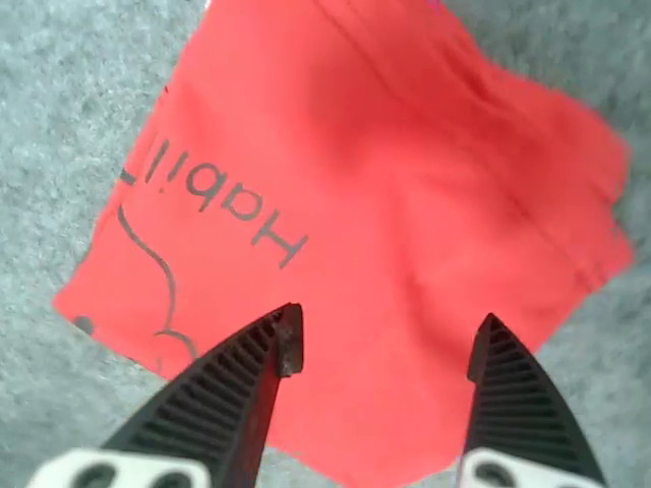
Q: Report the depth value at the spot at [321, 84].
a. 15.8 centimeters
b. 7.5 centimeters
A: a
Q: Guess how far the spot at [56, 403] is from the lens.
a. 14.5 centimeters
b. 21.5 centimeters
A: b
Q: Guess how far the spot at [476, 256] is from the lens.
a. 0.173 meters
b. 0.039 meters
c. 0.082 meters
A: a
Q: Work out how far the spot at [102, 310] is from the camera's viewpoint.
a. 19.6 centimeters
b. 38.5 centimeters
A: a
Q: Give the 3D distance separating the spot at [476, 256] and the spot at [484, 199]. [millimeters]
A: 22 millimeters
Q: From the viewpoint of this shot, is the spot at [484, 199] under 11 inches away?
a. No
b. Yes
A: b
